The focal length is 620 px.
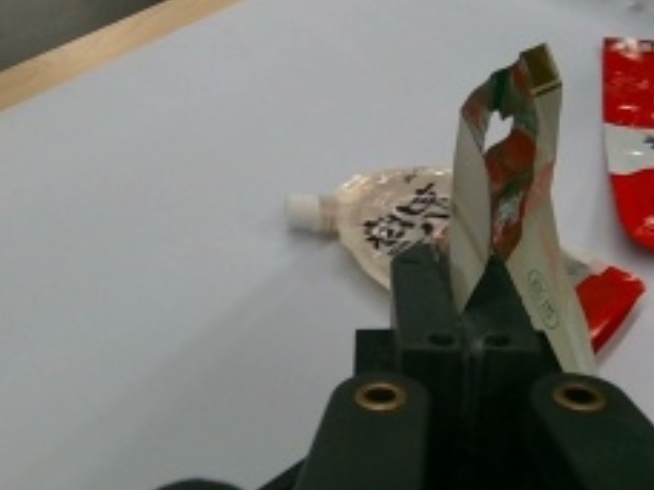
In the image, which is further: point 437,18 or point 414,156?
point 437,18

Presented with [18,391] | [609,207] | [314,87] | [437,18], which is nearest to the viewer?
[18,391]

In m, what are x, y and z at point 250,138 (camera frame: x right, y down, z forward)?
(-0.047, -0.067, 0.399)

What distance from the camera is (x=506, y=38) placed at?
1.537ft

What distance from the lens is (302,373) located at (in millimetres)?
278

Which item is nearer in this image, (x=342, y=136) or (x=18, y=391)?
(x=18, y=391)

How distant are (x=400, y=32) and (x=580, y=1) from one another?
160 mm

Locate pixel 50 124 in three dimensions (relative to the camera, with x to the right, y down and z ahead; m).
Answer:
(-0.179, -0.078, 0.424)

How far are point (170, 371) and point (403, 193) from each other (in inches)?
6.04

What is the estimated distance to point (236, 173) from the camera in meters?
0.378

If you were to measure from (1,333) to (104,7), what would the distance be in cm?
181.3

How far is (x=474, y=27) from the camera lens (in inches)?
19.00

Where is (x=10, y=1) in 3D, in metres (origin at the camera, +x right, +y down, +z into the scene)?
(-0.930, -0.720, 1.932)

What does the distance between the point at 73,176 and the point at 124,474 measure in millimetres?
200

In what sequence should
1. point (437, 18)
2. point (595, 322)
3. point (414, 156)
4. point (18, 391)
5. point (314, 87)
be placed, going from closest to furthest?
1. point (595, 322)
2. point (18, 391)
3. point (414, 156)
4. point (314, 87)
5. point (437, 18)

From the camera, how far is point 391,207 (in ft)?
1.111

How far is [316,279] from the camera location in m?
0.315

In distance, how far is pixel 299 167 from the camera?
1.236ft

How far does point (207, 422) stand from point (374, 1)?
0.388m

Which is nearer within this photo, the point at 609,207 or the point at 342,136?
the point at 609,207

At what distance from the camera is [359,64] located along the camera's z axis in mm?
454

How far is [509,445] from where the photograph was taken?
8.0 centimetres

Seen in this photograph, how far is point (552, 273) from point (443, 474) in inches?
2.27
